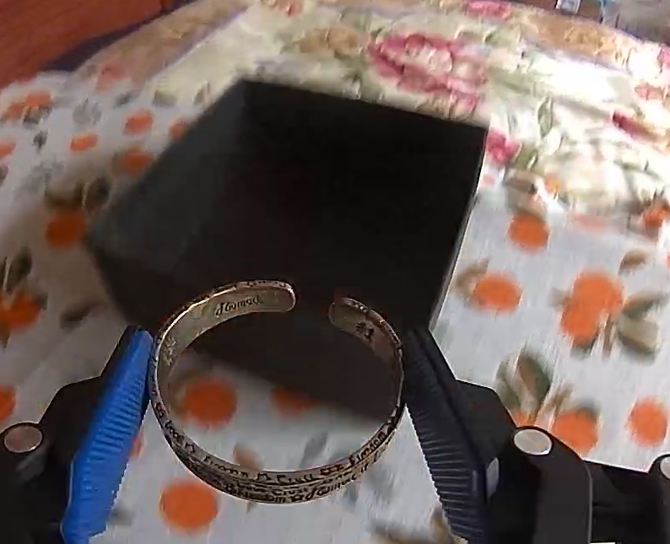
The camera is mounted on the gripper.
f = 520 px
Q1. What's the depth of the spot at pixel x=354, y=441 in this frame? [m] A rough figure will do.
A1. 0.19 m.

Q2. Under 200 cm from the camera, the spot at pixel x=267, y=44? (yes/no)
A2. Yes.

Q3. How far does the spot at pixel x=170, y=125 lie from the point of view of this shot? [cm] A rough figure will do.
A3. 32 cm.

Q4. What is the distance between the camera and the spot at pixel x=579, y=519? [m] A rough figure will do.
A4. 0.06 m.

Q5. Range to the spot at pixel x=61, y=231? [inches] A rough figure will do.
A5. 10 in.

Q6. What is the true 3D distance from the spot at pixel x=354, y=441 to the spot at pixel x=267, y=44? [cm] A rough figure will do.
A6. 99 cm.

